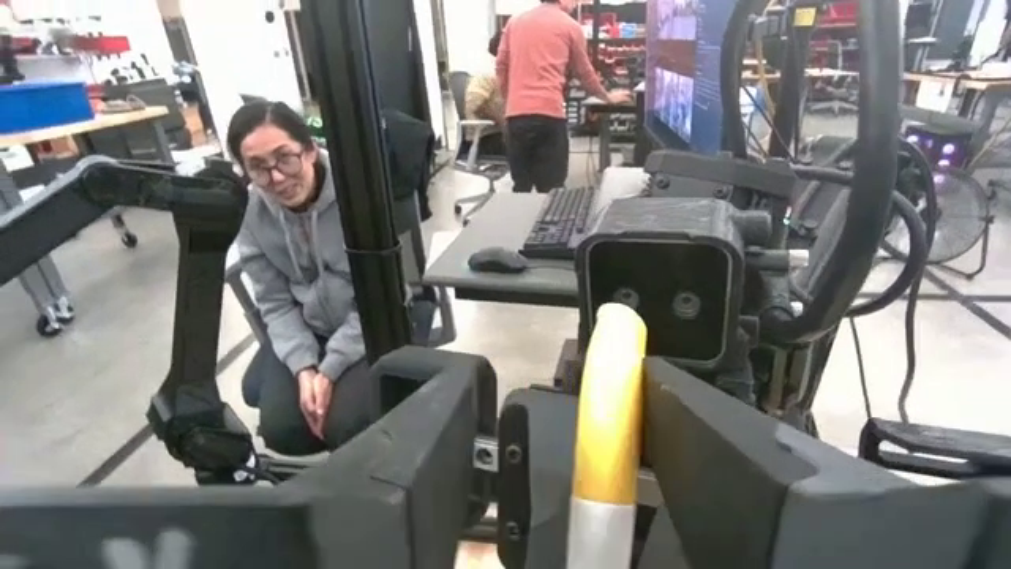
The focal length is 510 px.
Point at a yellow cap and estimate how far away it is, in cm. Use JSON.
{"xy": [608, 427], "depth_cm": 9.4}
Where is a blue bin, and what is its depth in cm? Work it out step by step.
Position in the image: (40, 105)
Edges: (41, 83), (47, 127)
Span in the image = sqrt((47 - 41)^2 + (127 - 83)^2) = 44 px
Actual span ≈ 21.1 cm
Distance = focal length * actual span / span in the image = 510 * 21.1 / 44 = 244.6 cm
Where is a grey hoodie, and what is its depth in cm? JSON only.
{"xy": [293, 255], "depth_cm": 123.6}
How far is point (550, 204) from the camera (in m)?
1.30
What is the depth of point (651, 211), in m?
0.16
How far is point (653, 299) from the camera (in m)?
0.15
